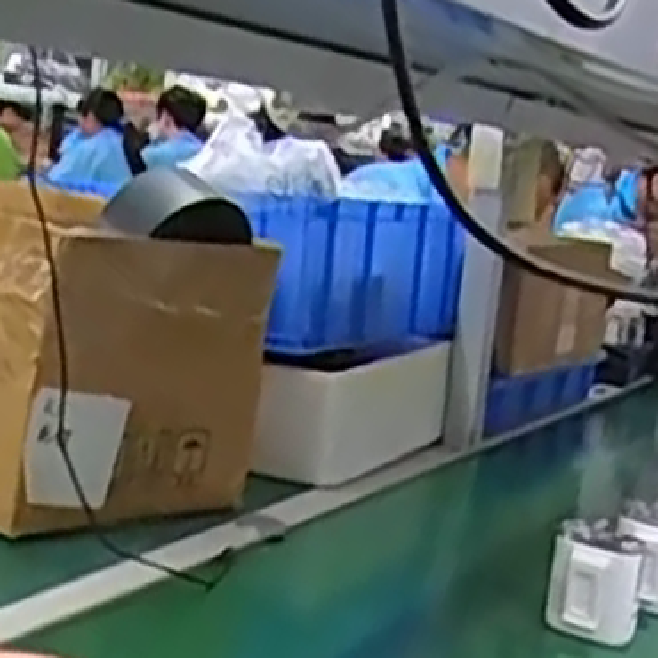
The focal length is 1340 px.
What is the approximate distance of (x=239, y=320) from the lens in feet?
3.939

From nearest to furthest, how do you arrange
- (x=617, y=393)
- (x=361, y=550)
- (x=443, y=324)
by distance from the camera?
1. (x=361, y=550)
2. (x=443, y=324)
3. (x=617, y=393)

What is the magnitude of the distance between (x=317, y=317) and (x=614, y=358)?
0.938 m

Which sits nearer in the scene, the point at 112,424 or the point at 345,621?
the point at 112,424

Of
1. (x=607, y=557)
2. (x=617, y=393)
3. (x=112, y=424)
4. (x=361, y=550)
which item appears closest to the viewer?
(x=607, y=557)

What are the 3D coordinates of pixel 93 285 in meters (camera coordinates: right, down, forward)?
(-0.199, -0.037, 1.120)

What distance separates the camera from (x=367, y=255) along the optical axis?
4.998 feet

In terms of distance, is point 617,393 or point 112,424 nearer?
point 112,424

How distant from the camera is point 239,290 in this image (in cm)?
119.2

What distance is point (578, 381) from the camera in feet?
6.949

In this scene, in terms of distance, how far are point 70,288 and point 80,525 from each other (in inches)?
7.81

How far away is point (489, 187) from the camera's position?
1623 mm

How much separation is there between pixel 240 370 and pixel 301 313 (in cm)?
21.9

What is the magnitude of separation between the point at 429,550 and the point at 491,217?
437 mm

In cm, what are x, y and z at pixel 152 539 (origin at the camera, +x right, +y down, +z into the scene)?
(-16.1, 19.2, 120.8)

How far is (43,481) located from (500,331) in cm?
83.3

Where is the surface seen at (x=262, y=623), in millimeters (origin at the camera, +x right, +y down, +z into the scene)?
(-72, 316, 1432)

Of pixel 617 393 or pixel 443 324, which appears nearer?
pixel 443 324

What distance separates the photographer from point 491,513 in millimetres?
1580

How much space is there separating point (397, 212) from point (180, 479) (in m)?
0.463

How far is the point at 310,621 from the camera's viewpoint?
1.439 m

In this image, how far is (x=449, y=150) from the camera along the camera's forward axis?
1.608m

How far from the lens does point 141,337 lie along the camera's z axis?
1.157m
